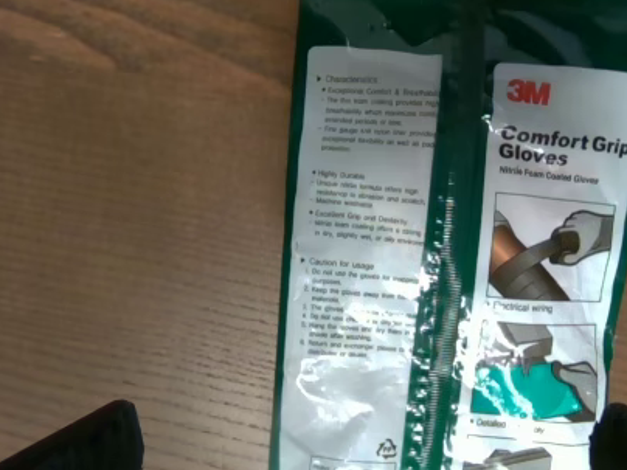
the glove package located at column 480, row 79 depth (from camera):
180 mm.
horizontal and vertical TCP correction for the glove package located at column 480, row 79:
43 mm right, 49 mm up.
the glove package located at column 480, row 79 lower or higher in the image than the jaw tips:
Higher.
